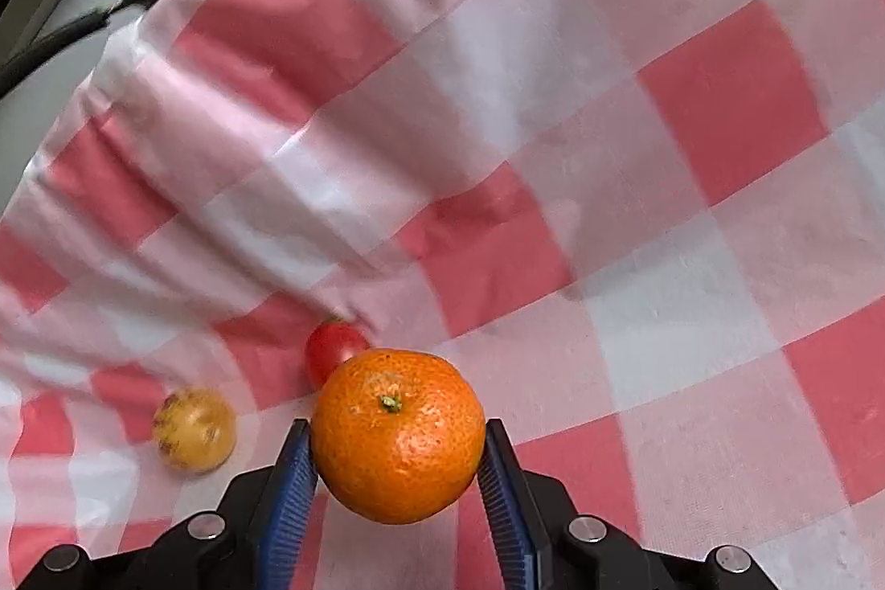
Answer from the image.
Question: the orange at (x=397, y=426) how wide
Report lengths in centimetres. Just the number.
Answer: 3.7

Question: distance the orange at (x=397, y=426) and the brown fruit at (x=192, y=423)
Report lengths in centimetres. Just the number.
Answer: 16.1

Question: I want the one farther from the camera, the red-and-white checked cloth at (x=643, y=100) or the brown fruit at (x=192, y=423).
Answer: brown fruit

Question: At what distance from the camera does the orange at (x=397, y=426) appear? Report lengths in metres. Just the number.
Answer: 0.099

